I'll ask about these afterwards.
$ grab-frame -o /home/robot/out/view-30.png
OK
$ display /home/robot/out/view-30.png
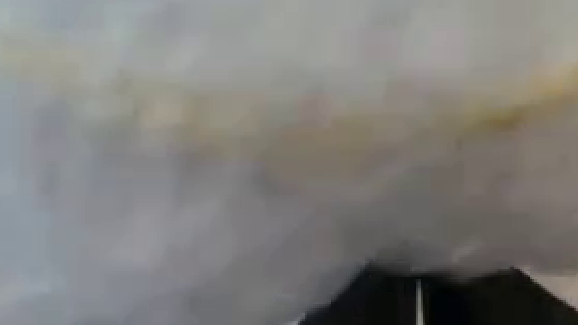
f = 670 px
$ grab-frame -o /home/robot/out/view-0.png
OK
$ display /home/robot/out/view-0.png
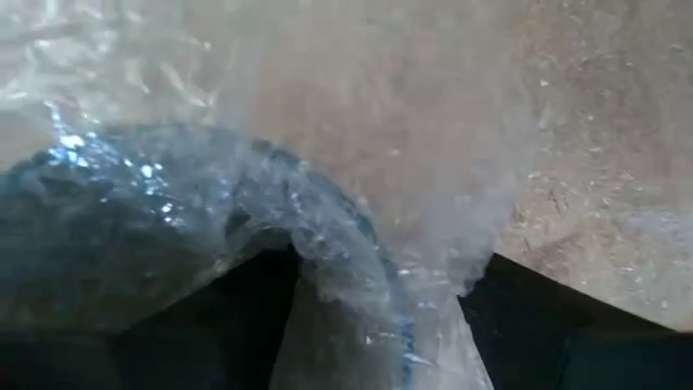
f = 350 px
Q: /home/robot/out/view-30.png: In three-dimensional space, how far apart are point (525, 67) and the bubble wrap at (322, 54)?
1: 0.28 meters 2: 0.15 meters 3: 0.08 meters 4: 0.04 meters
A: 4: 0.04 meters
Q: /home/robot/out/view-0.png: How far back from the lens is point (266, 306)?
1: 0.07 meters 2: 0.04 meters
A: 1: 0.07 meters
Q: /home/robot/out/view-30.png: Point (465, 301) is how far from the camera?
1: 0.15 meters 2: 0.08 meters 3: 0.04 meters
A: 2: 0.08 meters
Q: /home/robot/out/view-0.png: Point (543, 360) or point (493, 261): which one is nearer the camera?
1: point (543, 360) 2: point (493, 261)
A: 1: point (543, 360)
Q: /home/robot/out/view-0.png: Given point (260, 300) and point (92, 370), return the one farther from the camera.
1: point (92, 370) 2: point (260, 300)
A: 2: point (260, 300)
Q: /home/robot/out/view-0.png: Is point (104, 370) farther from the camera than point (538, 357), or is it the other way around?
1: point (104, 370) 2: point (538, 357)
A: 2: point (538, 357)
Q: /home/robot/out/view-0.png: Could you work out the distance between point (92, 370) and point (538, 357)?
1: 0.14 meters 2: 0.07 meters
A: 2: 0.07 meters
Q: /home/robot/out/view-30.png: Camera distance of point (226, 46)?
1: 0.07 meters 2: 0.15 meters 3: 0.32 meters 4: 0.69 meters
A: 2: 0.15 meters
